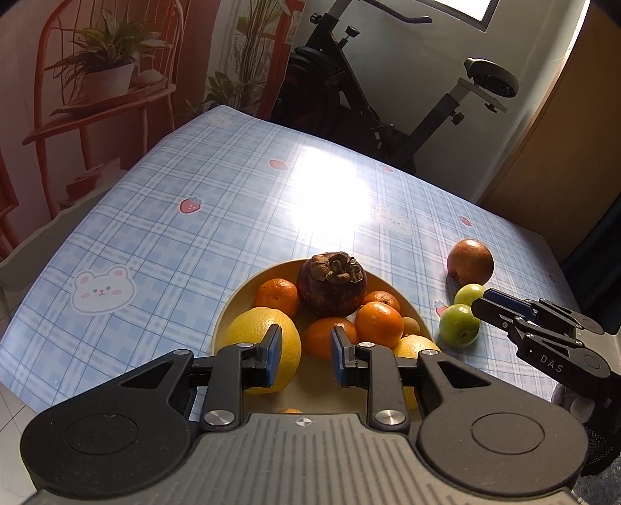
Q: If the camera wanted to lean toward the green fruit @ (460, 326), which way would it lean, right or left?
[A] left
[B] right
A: [B]
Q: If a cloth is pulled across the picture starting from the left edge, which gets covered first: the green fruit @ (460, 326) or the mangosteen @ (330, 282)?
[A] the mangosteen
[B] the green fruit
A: [A]
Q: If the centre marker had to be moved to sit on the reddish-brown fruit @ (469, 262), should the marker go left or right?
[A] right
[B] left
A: [A]
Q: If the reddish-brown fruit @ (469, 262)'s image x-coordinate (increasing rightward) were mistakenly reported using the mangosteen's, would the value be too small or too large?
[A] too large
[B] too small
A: [B]
